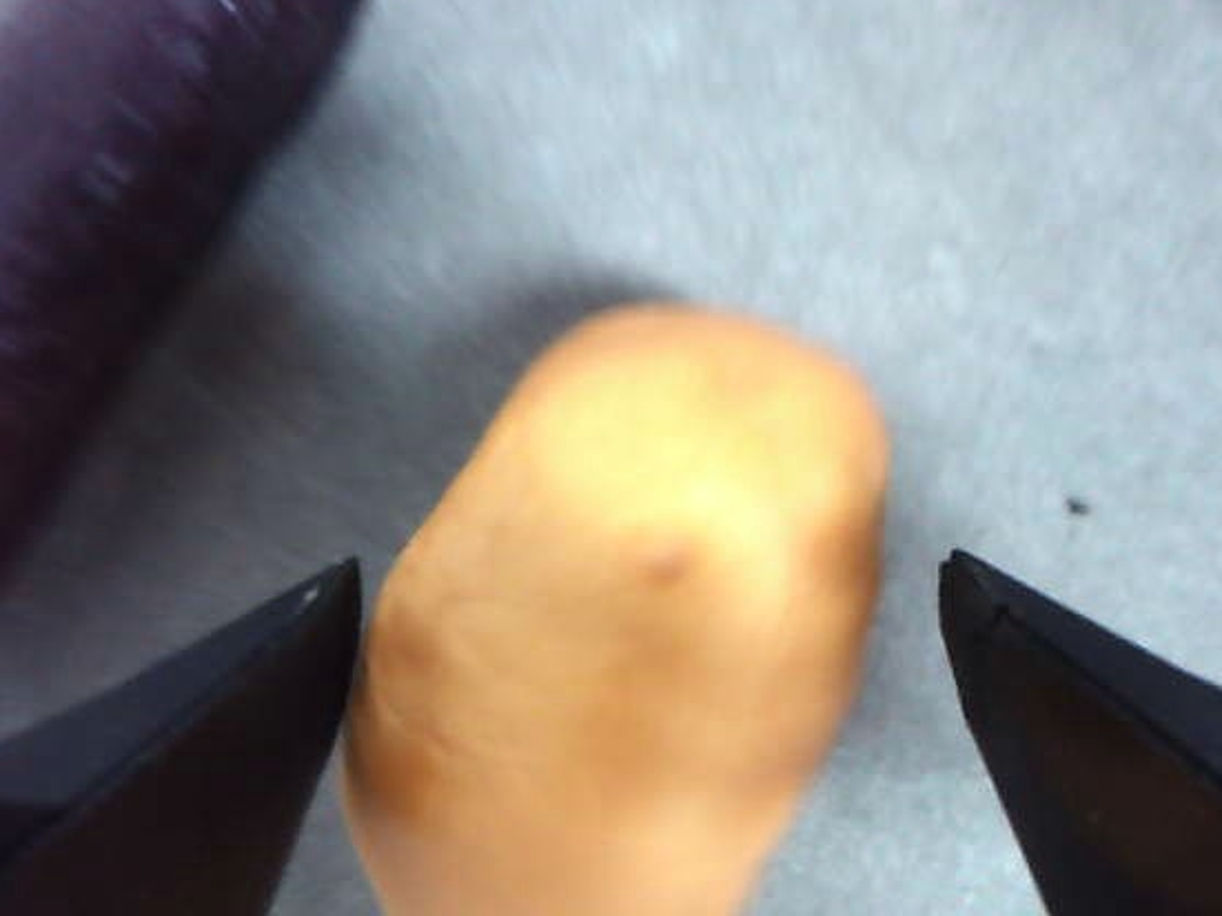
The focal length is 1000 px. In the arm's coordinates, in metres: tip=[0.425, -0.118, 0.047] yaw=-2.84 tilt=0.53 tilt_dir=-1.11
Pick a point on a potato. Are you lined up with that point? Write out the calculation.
Potato: at (626, 586)
Going straight down, the gripper lands at: (652, 589)
Error right in the image ≈ 0.000 m
Error up in the image ≈ 0.001 m
Image right, in the arm's axes = (cos(yaw), sin(yaw)) = (cos(-2.84), sin(-2.84)) = (-0.955, -0.297)
Image up, in the arm's axes = (-sin(yaw), cos(yaw)) = (0.297, -0.955)
Move = error right × image right + error up × image up = 0.000 × (-0.955, -0.297) + 0.001 × (0.297, -0.955) = (0.000, -0.001) m
Target = tip + move = (0.425, -0.118) + (0.000, -0.001) = (0.425, -0.119) m
Length of the move = √(0.000² + (-0.001)²) = 0.001 m
Lined up (within 0.02 m)? 0.001 < 0.02, so yes
